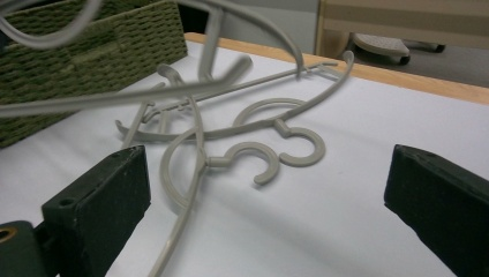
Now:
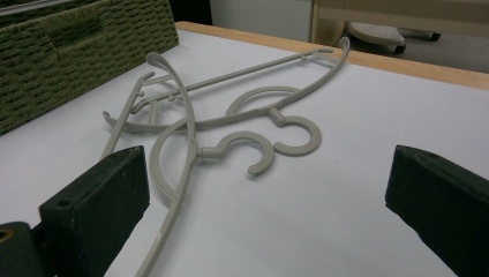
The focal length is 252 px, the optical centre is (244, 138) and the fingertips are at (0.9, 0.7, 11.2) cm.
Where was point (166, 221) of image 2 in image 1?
[175, 227]
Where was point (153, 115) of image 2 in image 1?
[164, 125]
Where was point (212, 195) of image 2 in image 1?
[220, 203]
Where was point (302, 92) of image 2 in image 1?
[307, 104]
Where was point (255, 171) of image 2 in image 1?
[261, 180]
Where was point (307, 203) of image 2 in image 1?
[311, 212]
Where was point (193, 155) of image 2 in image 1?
[201, 164]
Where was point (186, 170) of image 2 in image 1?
[194, 178]
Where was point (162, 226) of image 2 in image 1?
[171, 232]
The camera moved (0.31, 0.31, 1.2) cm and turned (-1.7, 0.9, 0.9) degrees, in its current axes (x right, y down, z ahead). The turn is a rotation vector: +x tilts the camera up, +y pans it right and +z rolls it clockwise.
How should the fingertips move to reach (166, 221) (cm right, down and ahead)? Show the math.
In image 1: (175, 227)
Lens distortion: small
With the camera's turn undone = (175, 227) rotated by (1.7, -0.9, -0.9) degrees = (173, 220)
Shift in x = 173 - 166 = 7 px, too small to triangulate
Estimated depth ≈ 22.2 cm
Right of the camera = (x - centre x) * depth / focal length = (166 - 244) * 22.2 / 252 = -6.9 cm
Down from the camera = (y - centre y) * depth / focal length = (221 - 138) * 22.2 / 252 = 7.3 cm
From the fingertips = (right, down, depth) - fingertips = (-6.9, 7.3, 22.2) - (0.9, 0.7, 11.2) = (-7.8, 6.6, 11.0) cm
Between the fingers? no
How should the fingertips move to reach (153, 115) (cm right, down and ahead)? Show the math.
In image 1: (164, 125)
Lens distortion: small
With the camera's turn undone = (164, 125) rotated by (1.7, -0.9, -0.9) degrees = (159, 119)
Shift in x = 159 - 153 = 6 px, too small to triangulate
Estimated depth ≈ 34.3 cm
Right of the camera ≈ -12.3 cm
Down from the camera ≈ -3.0 cm
From the fingertips = (right, down, depth) - fingertips = (-12.3, -3.0, 34.3) - (0.9, 0.7, 11.2) = (-13.2, -3.7, 23.1) cm
Between the fingers? no
